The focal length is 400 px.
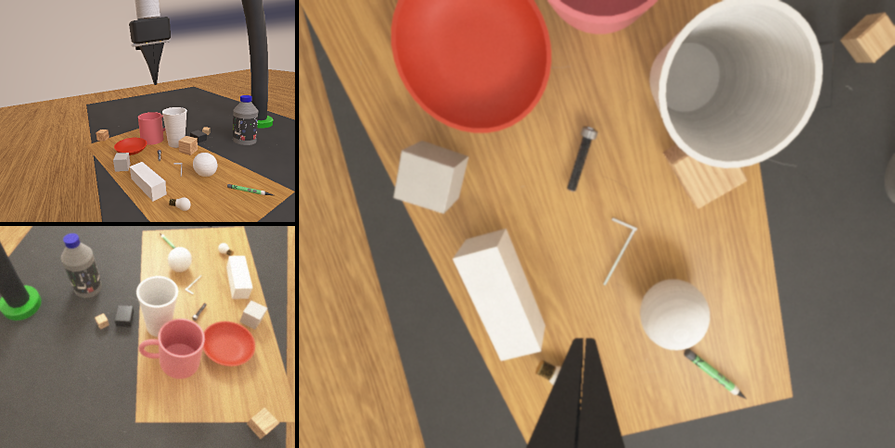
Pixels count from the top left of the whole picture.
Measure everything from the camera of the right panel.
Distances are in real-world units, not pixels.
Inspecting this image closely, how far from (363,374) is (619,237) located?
4.172 ft

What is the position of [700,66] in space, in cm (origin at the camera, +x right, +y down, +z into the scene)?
(7.2, -10.9, 27.6)

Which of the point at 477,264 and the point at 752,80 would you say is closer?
the point at 752,80

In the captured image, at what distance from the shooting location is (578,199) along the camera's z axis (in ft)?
1.037

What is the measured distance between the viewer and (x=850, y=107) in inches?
11.51

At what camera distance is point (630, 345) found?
372mm

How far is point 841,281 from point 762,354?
9.8cm

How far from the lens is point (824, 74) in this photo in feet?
0.862

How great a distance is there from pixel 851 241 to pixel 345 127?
41.1cm

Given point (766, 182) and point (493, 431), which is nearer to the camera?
point (766, 182)

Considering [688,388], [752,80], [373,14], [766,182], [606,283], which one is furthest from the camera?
[688,388]

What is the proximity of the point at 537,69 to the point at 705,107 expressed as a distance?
0.395 feet

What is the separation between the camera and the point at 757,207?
1.053ft

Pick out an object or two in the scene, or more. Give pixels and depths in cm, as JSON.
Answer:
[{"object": "hex key", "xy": [623, 248], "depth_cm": 33.0}, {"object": "bolt", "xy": [581, 156], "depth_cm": 29.4}, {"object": "cup", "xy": [738, 81], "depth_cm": 25.2}, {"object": "block", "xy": [702, 177], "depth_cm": 27.0}, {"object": "ball", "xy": [674, 315], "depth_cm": 29.8}, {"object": "bowl", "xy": [472, 59], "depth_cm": 27.3}]

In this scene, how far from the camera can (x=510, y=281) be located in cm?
30.4

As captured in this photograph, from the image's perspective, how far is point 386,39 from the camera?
0.271 meters

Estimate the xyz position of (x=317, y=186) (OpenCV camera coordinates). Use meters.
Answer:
(-0.711, -0.094, 1.012)

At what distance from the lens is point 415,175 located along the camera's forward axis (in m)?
0.271
